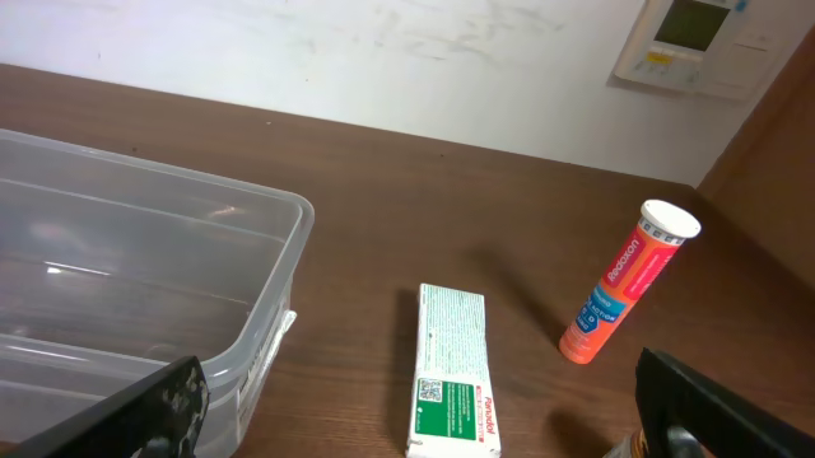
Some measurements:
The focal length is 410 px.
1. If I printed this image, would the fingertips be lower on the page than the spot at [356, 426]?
no
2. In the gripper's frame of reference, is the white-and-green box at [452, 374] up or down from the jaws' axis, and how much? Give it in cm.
down by 11.6
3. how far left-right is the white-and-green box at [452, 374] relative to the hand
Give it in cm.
right by 2.9
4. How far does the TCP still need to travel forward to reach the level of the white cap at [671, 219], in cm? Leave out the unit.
15.7
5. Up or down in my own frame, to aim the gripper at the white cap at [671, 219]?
down
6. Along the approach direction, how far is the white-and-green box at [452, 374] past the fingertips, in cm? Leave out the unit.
12.1
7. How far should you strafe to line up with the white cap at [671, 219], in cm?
right by 16.1
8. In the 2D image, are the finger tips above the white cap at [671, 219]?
no
